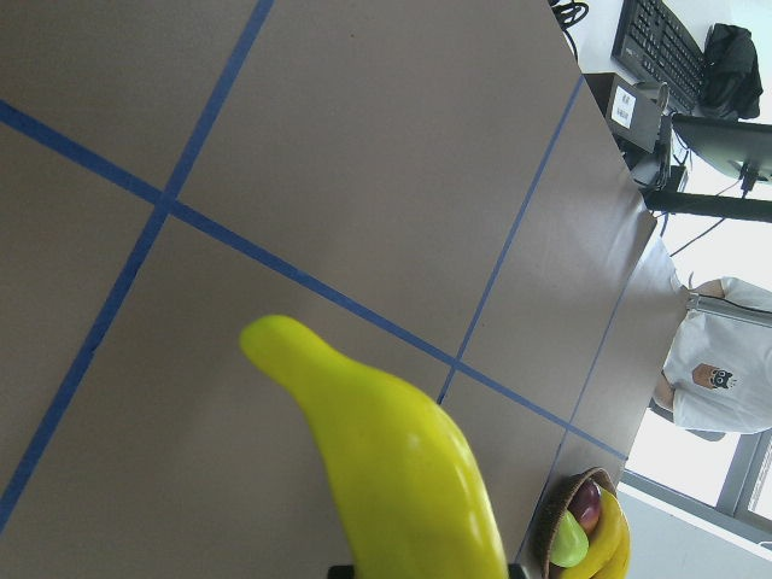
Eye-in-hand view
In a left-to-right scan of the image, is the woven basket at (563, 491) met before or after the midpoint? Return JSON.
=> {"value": "after"}
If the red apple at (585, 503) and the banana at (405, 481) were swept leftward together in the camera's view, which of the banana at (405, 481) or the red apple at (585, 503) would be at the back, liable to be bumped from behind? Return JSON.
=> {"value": "the red apple"}
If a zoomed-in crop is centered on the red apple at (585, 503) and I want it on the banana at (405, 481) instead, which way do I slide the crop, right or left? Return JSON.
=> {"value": "left"}
